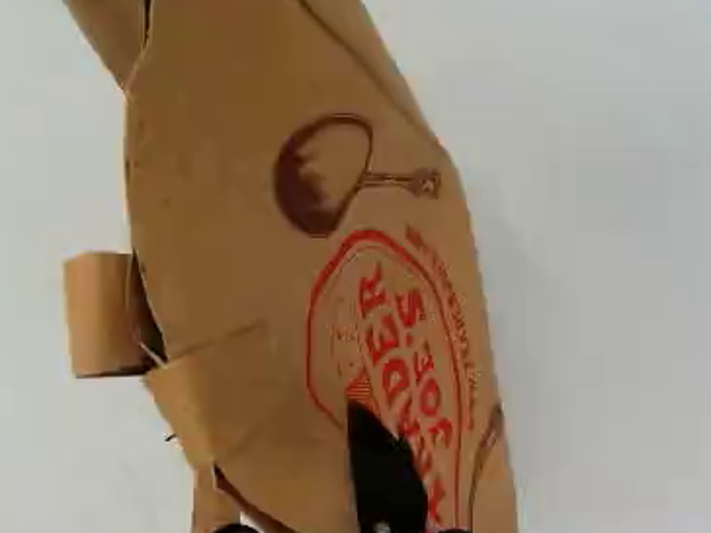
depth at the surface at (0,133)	17 inches
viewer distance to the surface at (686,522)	16 inches
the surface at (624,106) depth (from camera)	17 inches
